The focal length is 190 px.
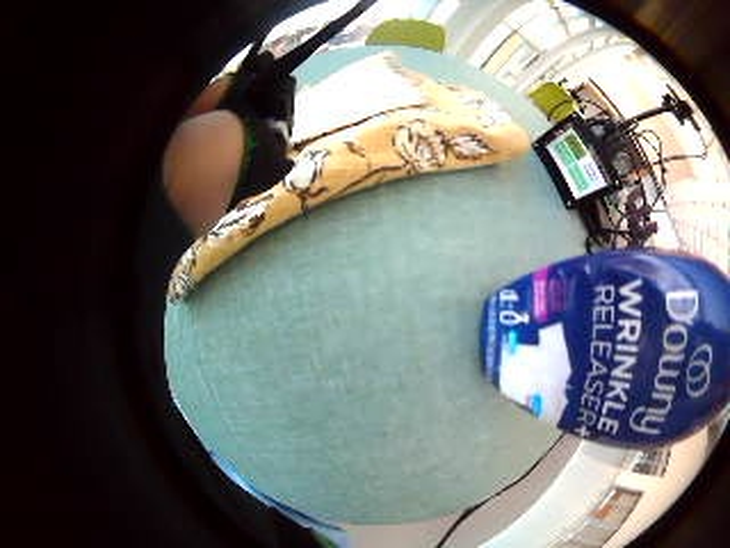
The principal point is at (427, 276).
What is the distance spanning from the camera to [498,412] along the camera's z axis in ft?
0.457

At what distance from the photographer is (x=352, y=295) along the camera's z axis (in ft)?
0.401

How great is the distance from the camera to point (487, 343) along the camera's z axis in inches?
5.20

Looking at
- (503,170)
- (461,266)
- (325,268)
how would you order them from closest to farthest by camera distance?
(325,268) → (461,266) → (503,170)

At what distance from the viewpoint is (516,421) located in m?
0.144

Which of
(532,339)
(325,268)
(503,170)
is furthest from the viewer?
(503,170)

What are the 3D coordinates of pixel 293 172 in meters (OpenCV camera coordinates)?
(-0.092, -0.071, 0.092)

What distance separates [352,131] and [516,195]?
184 mm

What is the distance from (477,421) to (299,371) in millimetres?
153

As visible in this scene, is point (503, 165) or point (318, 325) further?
point (503, 165)

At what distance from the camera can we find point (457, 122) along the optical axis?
0.416 ft

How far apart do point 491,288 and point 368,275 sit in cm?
10.2

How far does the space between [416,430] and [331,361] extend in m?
0.086

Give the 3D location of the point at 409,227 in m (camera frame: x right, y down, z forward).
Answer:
(-0.015, -0.039, 0.144)

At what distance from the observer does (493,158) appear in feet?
0.530

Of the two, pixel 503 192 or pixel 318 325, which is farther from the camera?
pixel 503 192

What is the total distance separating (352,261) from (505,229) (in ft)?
0.476

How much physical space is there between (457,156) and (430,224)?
7.3cm

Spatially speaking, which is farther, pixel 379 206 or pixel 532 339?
pixel 379 206

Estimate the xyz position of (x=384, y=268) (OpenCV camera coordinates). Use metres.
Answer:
(-0.031, -0.006, 0.132)

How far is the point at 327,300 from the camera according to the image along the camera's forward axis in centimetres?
11.6

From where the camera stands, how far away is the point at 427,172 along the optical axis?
155 millimetres

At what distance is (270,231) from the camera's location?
0.358 ft
